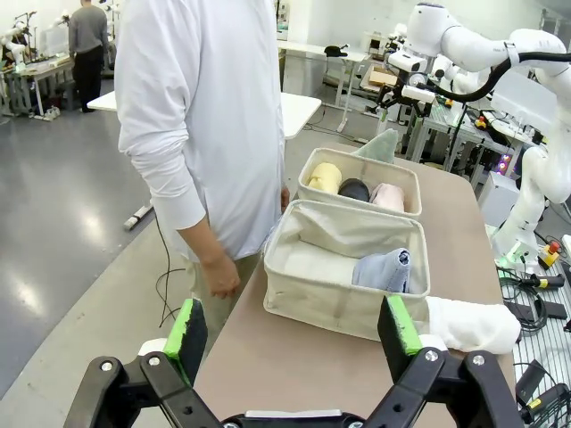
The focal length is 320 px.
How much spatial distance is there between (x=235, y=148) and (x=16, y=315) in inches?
66.53

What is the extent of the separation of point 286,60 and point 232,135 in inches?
136.78

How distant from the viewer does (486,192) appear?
7.254ft

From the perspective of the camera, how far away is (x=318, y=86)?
439.5 cm

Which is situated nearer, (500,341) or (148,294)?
(500,341)

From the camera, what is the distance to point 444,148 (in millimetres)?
2635

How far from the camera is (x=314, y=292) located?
51.6 centimetres

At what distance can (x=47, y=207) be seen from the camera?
6.645 ft

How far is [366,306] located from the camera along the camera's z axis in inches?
20.02

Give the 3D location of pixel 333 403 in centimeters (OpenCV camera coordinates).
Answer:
(7.8, 29.8, 45.7)

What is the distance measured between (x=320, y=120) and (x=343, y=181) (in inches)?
121.66

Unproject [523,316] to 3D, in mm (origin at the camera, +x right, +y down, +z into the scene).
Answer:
(726, 302, 761)

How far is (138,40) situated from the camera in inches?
17.31

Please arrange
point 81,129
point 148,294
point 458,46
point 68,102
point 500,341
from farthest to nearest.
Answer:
point 68,102, point 81,129, point 148,294, point 458,46, point 500,341

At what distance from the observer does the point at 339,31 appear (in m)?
3.975

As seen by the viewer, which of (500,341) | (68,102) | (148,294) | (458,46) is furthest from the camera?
(68,102)

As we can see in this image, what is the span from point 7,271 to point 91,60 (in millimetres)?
2434

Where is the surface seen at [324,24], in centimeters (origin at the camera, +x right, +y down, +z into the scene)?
(50.8, -247.9, 361.8)

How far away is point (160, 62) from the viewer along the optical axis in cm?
46.6

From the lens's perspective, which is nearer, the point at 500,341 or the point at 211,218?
the point at 500,341

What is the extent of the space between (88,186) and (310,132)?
7.639 ft

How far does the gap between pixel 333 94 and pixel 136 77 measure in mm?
4491

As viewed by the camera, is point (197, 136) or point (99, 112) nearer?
point (197, 136)
